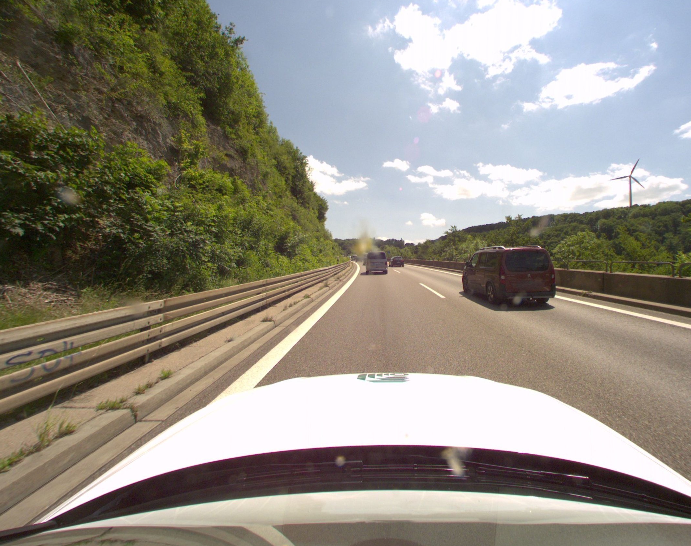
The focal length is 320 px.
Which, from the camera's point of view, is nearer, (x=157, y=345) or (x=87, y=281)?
(x=157, y=345)

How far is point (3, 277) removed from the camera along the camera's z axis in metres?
6.80

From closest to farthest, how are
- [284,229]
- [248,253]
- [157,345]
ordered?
[157,345] < [248,253] < [284,229]

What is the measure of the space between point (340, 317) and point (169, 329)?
158 inches

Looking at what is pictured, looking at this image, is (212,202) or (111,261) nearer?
(111,261)

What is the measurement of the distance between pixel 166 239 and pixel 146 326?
4.42 m

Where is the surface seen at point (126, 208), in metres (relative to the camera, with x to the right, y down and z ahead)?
(-5.40, -1.62, 8.45)

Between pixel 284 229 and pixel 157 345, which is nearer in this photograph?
pixel 157 345

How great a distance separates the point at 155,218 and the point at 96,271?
194 centimetres

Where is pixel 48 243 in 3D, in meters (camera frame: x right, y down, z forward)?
(-6.35, -0.66, 7.54)

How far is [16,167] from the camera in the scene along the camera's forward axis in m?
6.37

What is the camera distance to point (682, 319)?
6.30 m

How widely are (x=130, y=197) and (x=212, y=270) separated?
8.74 feet

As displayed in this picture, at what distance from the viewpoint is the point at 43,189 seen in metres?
7.69

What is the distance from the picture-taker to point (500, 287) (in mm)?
8848

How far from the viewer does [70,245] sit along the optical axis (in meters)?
8.01

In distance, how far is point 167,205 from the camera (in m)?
9.81

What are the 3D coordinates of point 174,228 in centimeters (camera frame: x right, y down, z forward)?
(-514, -137, 1017)

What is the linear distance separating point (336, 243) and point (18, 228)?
193ft

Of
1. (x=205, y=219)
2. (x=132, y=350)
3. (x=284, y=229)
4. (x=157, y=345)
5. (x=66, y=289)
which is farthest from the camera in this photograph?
(x=284, y=229)

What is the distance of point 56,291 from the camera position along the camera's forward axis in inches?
286

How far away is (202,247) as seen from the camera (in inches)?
366

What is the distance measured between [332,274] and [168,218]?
1248 cm
